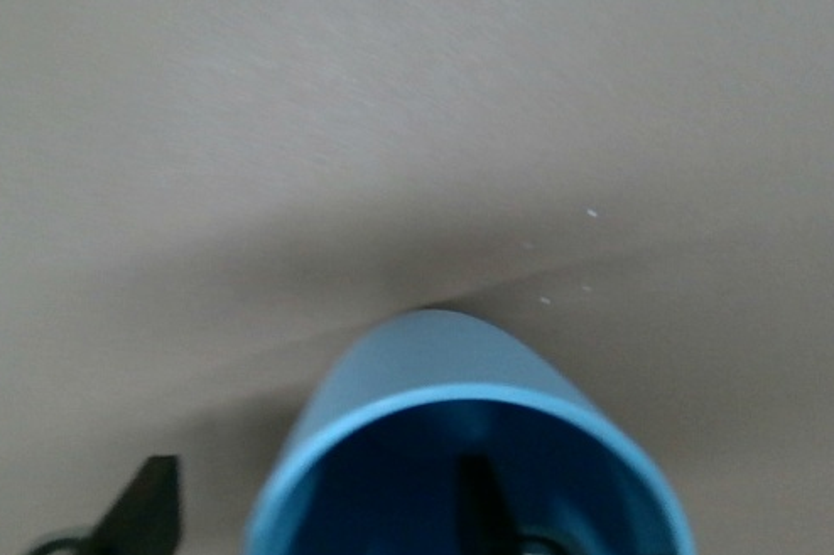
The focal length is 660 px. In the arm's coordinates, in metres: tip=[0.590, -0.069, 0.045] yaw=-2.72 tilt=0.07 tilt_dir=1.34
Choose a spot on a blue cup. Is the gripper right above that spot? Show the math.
Blue cup: pixel (350, 550)
Going straight down, the gripper lands at: (317, 483)
Gap right in the picture ≈ 0.006 m
Gap up in the picture ≈ -0.025 m
Picture right, in the arm's axes = (cos(yaw), sin(yaw)) = (cos(-2.72), sin(-2.72)) = (-0.912, -0.409)
Picture up, in the arm's axes = (-sin(yaw), cos(yaw)) = (0.409, -0.912)
Move = gap right * picture right + gap up * picture up = 0.006 * (-0.912, -0.409) + (-0.025) * (0.409, -0.912) = (-0.016, 0.020) m
Target = tip + move = (0.590, -0.069) + (-0.016, 0.020) = (0.574, -0.049) m
Length of the move = sqrt((-0.016)^2 + 0.020^2) = 0.026 m
Lined up (within 0.02 m)? 0.026 >= 0.02, so no
